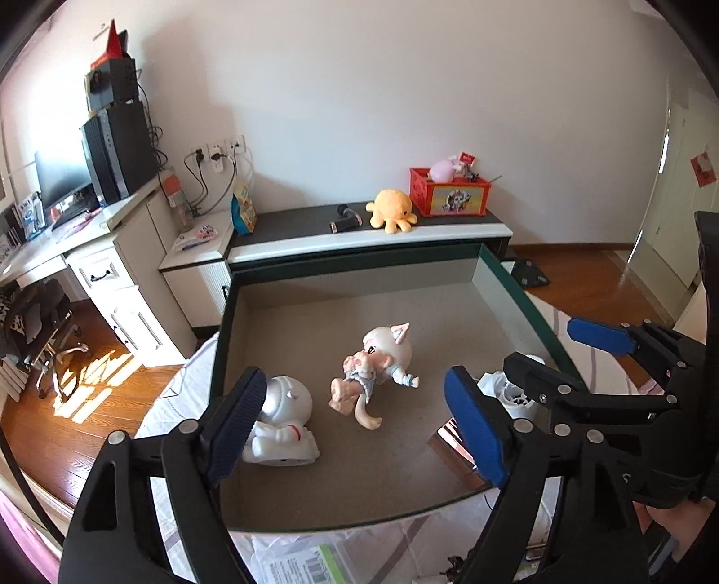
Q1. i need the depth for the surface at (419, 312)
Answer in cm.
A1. Looks like 29.2 centimetres.

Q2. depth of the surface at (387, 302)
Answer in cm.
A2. 30.5 centimetres from the camera.

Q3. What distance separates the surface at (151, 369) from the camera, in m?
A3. The camera is 1.025 metres from the surface at (151, 369).

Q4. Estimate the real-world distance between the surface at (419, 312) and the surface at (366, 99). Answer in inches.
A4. It comes to 41.8 inches.

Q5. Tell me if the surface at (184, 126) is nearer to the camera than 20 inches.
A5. no

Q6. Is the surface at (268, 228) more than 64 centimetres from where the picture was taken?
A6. yes

